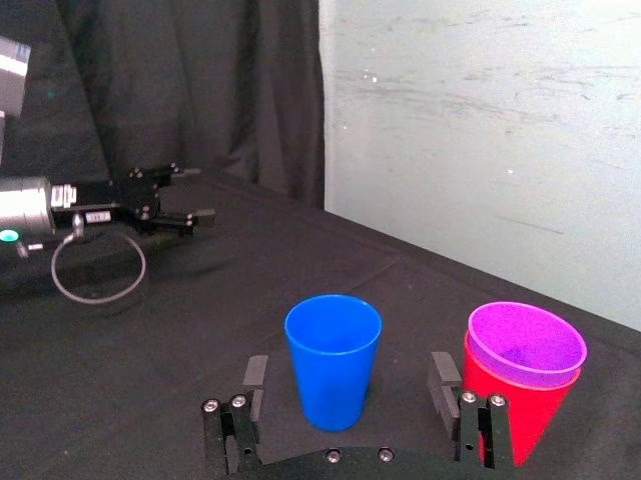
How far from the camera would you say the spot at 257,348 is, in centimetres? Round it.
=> 36
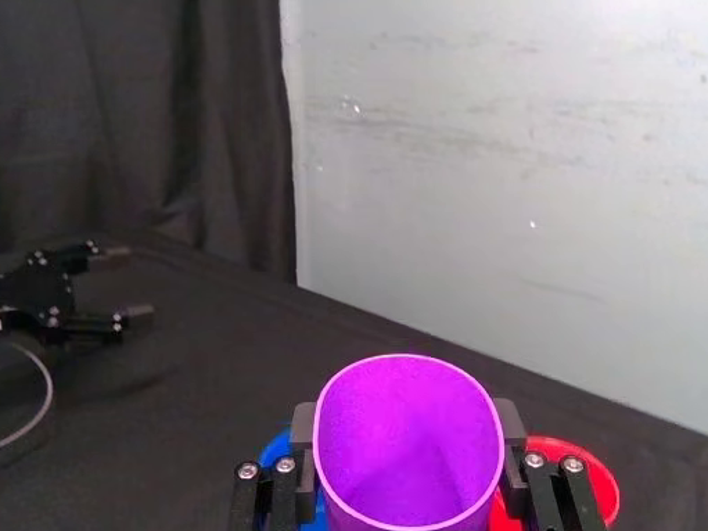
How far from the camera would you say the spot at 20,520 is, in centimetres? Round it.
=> 35
